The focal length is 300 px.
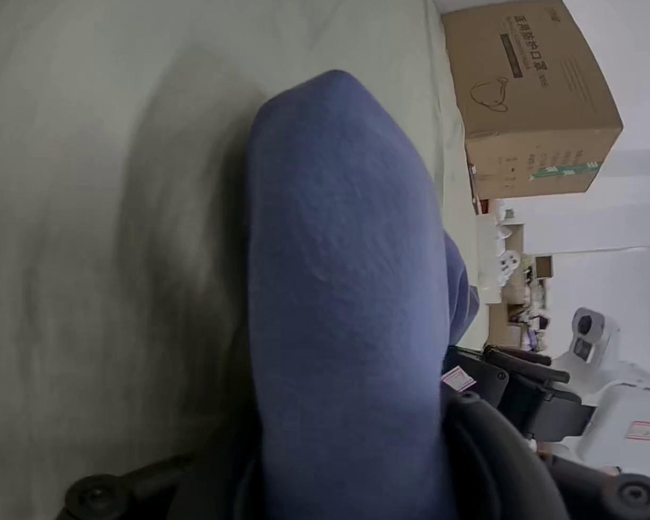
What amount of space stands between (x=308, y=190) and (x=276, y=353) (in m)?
0.038

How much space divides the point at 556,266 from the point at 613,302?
2.659 feet

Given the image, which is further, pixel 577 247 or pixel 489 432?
pixel 577 247

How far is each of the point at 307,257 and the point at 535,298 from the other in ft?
11.292

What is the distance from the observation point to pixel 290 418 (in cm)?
6.4

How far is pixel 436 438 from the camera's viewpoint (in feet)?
0.217

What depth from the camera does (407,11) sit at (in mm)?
291

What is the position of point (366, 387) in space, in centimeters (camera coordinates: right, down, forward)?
(0.9, 2.9, 6.4)

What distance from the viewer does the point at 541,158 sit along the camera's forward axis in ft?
2.449

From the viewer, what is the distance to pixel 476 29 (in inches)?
29.36

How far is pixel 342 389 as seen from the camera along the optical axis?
0.063 m

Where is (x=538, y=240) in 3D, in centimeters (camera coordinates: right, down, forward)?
(218.1, -20.6, 256.2)

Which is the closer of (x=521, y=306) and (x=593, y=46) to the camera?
(x=593, y=46)

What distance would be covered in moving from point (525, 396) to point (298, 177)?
18.8 cm

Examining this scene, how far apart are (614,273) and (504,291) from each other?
208.0 centimetres

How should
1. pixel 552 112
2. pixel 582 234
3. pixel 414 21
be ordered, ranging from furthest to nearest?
pixel 582 234 > pixel 552 112 > pixel 414 21

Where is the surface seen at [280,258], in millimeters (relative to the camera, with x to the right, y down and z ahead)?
(-10, 0, 69)

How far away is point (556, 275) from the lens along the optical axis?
2564mm

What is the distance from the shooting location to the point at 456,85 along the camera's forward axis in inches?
30.13

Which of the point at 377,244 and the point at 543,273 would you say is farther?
the point at 543,273

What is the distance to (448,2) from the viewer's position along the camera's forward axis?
769mm

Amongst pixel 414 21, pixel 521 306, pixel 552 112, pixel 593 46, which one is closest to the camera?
pixel 414 21
